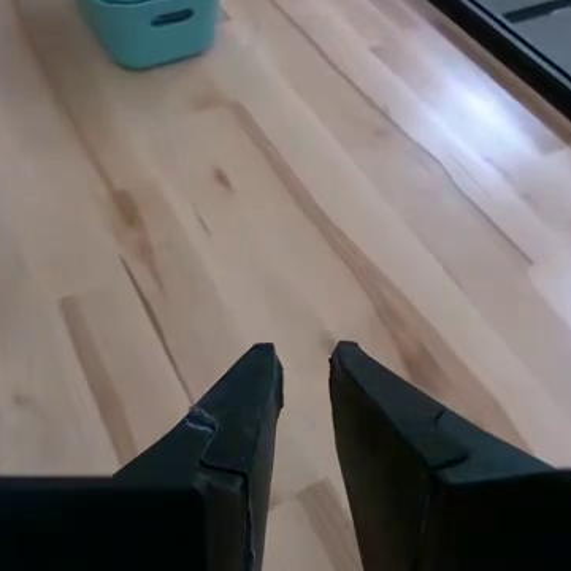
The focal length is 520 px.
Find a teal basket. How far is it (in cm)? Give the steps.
Location: (154, 32)
Edge pixels: (97, 34), (213, 34)
Span in the image = 213 - 97 = 116 px
Physical span ~ 8.8 cm
Distance = focal length * physical span / span in the image = 520 * 8.8 / 116 = 39.4 cm
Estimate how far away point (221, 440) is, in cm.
6.5
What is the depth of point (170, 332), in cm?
29.0
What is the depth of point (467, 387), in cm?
28.1
